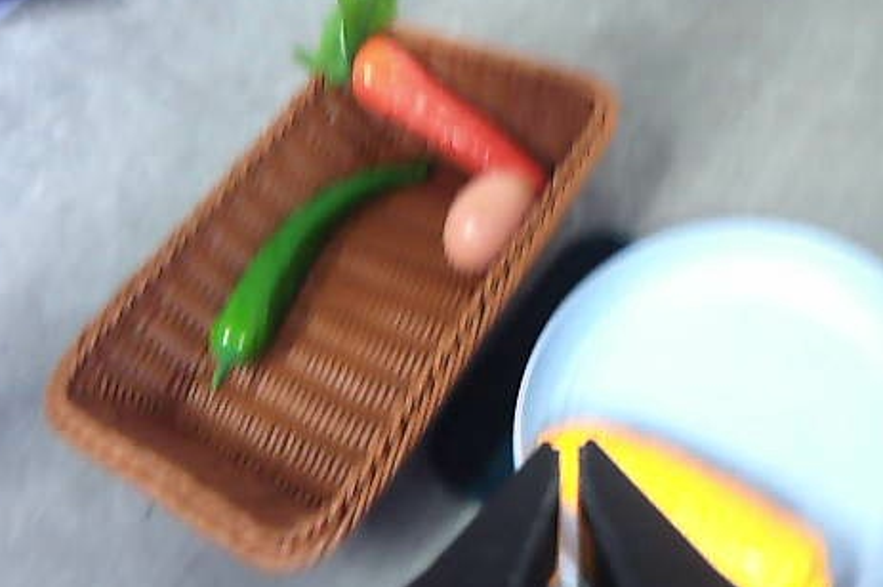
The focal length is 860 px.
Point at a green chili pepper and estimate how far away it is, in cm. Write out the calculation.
Pixel: (250, 319)
Edges: (210, 353), (385, 166)
Size in pixels = sqrt((385 - 210)^2 + (353 - 166)^2) = 256 px
Actual size ≈ 14.8 cm
Distance from the camera = focal length * actual size / size in pixels = 860 * 14.8 / 256 = 49.7 cm
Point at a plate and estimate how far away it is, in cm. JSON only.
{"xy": [759, 344], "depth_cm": 42.9}
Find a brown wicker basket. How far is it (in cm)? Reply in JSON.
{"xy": [275, 462], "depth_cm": 44.3}
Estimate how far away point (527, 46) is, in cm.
60.6
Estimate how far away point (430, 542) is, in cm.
41.3
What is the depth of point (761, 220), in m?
0.484
